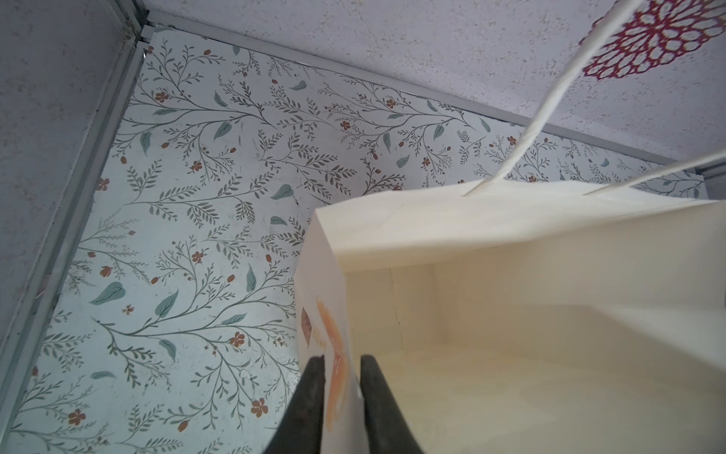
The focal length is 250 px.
### What's the straight distance from the surface at (218, 155) over to the surface at (239, 273)?
Options: 154 mm | 304 mm
154 mm

### How much distance separates the camera from the surface at (467, 106)?
Options: 822 mm | 464 mm
464 mm

### how far apart the surface at (122, 327) and the surface at (344, 167)
Options: 536 mm | 329 mm
329 mm

### Which object lies further away from the lens, the surface at (344, 167) or the surface at (122, 327)?
Options: the surface at (122, 327) | the surface at (344, 167)
the surface at (344, 167)

### how far the surface at (99, 143) from the surface at (176, 322)
Options: 382 mm | 242 mm
242 mm

### So how far away from us is the surface at (176, 322) in this picture?
Options: 138 mm | 297 mm
297 mm

